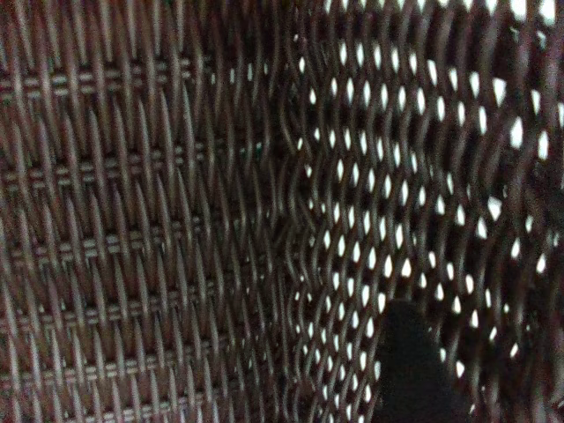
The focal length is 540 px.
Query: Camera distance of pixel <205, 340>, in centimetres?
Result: It's roughly 23.3 centimetres from the lens.
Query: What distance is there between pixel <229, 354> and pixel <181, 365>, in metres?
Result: About 0.021 metres apart.
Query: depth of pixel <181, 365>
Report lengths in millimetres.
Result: That's 233 millimetres.
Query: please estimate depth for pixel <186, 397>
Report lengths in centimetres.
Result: Estimated at 23.9 centimetres.
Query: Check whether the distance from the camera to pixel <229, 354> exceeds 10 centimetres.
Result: Yes.
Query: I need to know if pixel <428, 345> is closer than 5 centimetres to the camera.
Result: No.
